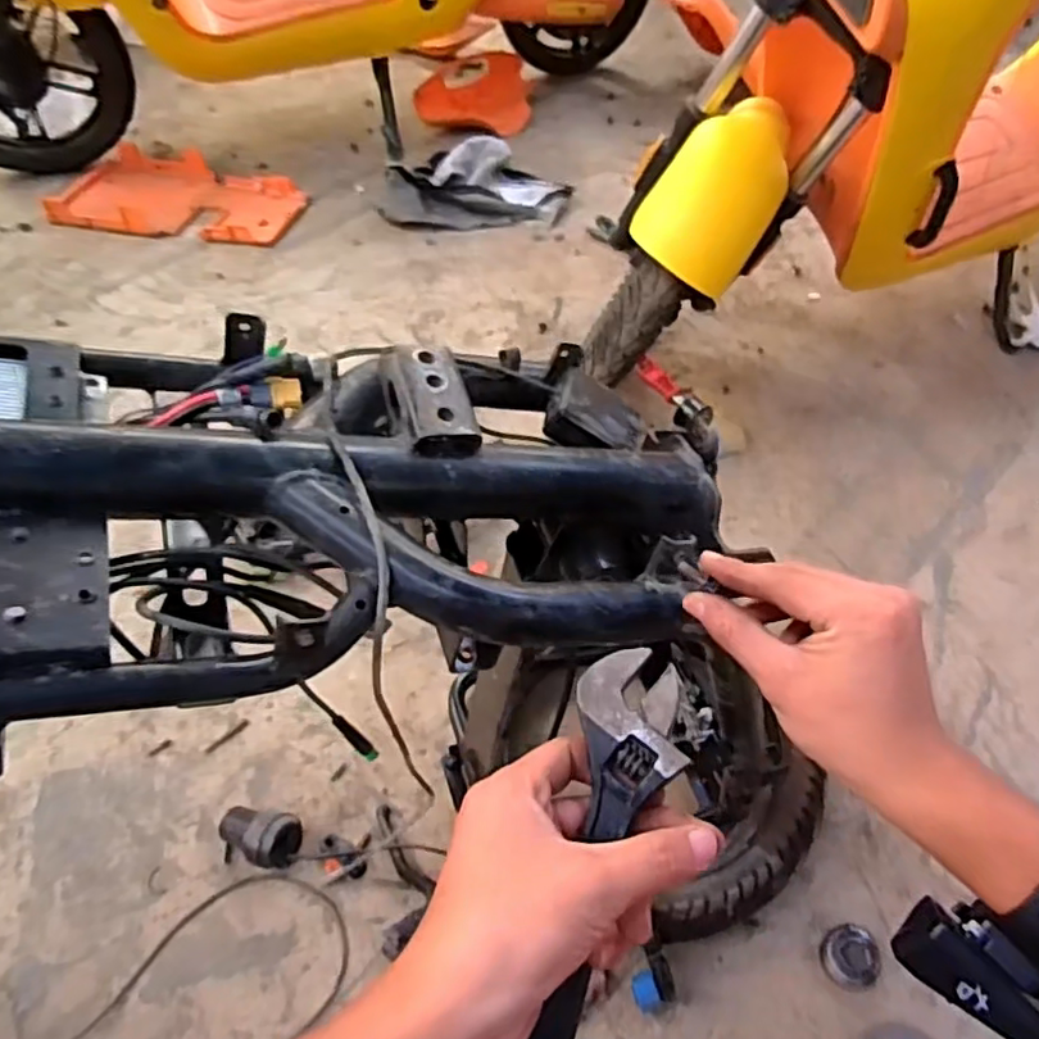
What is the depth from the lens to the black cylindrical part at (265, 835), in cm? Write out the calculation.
Edge pixels: (218, 835), (304, 835)
True span parallel to the image plane ≈ 8.2 cm
Span in the image = 304 - 218 = 86 px
Focal length ≈ 770 px
Distance = focal length * true span / span in the image = 770 * 8.2 / 86 = 73.4 cm
